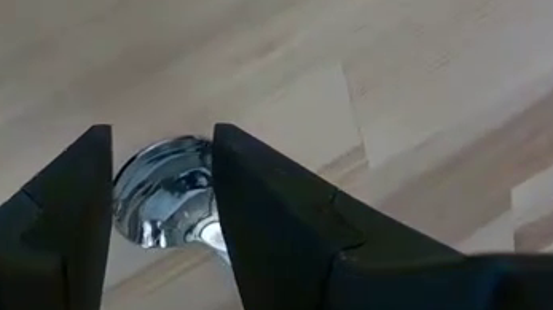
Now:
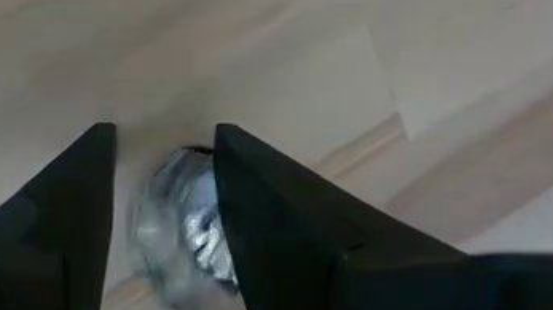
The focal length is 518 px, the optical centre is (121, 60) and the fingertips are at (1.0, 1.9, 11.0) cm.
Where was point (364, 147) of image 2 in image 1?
[334, 171]
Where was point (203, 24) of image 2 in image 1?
[206, 59]
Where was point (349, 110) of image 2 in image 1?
[323, 138]
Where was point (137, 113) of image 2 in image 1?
[145, 126]
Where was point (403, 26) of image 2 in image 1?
[368, 72]
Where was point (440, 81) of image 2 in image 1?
[396, 121]
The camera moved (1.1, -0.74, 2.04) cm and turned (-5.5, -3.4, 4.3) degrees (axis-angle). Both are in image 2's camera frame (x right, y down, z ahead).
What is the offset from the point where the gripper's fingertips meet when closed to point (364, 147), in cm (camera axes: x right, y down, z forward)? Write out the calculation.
Same point in image 1: (334, 171)
Lens distortion: small
With the camera's turn undone = (334, 171) rotated by (5.5, 3.4, -4.3) degrees = (373, 105)
Disparity in y = 105 - 147 = -42 px
Pixels from centre = 105 - 60 = 45 px
Depth = (focal length * move down - pixels from centre * move ahead) / disparity = (518 * (-0.74) - 45 * 2.04) / (-42) = (-383.32 - 91.8) / (-42) = -475.12 / (-42) = 11.3 cm
Right of the camera = (x - centre x) * depth / focal length = (364 - 121) * 11.3 / 518 = 5.3 cm
Down from the camera = (y - centre y) * depth / focal length = (147 - 60) * 11.3 / 518 = 1.9 cm
Offset = (right, down, depth) - fingertips = (5.3, 1.9, 11.3) - (1.0, 1.9, 11.0) = (4.3, 0.0, 0.3) cm
Is that point where the fingertips would close? maybe
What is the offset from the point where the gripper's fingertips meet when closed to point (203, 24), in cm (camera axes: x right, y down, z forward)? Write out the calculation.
Same point in image 1: (206, 59)
Lens distortion: small
With the camera's turn undone = (206, 59) rotated by (5.5, 3.4, -4.3) degrees = (236, 1)
Disparity in x = 236 - 203 = 33 px
Pixels from centre = 236 - 121 = 115 px
Depth = (focal length * move right - pixels from centre * move ahead) / disparity = (518 * 1.1 - 115 * 2.04) / 33 = (569.8 - 234.6) / 33 = 335.2 / 33 = 10.2 cm
Right of the camera = (x - centre x) * depth / focal length = (203 - 121) * 10.2 / 518 = 1.6 cm
Down from the camera = (y - centre y) * depth / focal length = (24 - 60) * 10.2 / 518 = -0.7 cm
Offset = (right, down, depth) - fingertips = (1.6, -0.7, 10.2) - (1.0, 1.9, 11.0) = (0.6, -2.6, -0.8) cm
Is that point where the fingertips would close? no
